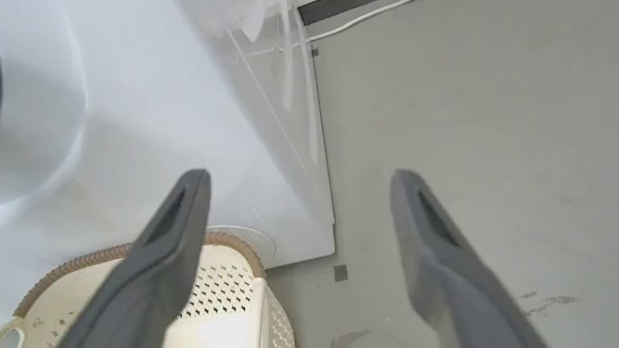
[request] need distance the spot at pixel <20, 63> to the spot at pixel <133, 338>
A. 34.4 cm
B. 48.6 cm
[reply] A
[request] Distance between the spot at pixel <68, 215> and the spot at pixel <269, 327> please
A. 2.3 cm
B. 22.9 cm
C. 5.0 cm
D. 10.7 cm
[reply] B
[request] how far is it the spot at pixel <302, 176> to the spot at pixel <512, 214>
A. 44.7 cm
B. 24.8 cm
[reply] B
